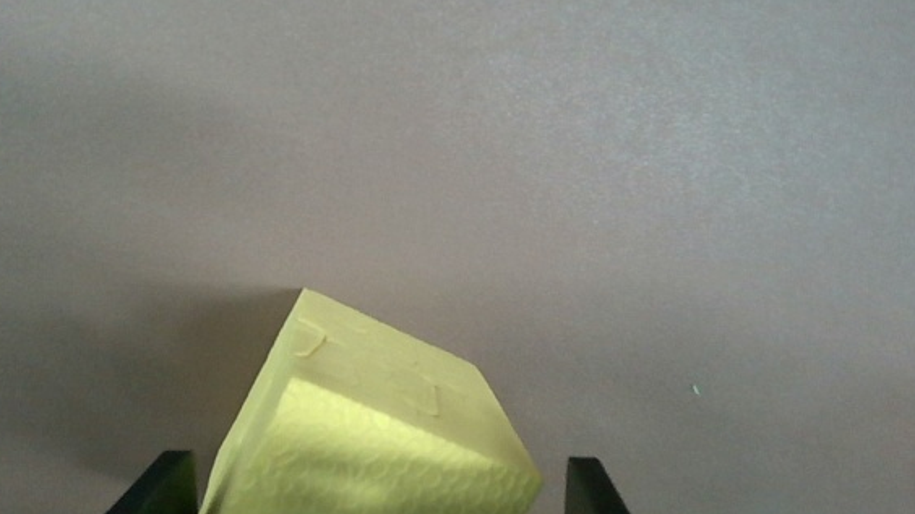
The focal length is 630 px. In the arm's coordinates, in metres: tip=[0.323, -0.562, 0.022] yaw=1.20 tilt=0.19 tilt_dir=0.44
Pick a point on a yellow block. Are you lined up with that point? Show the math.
Yellow block: pixel (375, 477)
Spot straight below the gripper: (382, 487)
Offset right in the picture: about -0.004 m
Offset up in the picture: about 0.024 m
Picture right, in the arm's axes = (cos(yaw), sin(yaw)) = (cos(1.20), sin(1.20)) = (0.362, 0.932)
Picture up, in the arm's axes = (-sin(yaw), cos(yaw)) = (-0.932, 0.362)
Move = offset right * picture right + offset up * picture up = -0.004 * (0.362, 0.932) + 0.024 * (-0.932, 0.362) = (-0.024, 0.005) m
New position = tip + move = (0.323, -0.562) + (-0.024, 0.005) = (0.299, -0.557) m
Length of the move = sqrt((-0.024)^2 + 0.005^2) = 0.025 m
Lined up (within 0.02 m)? 0.025 >= 0.02, so no
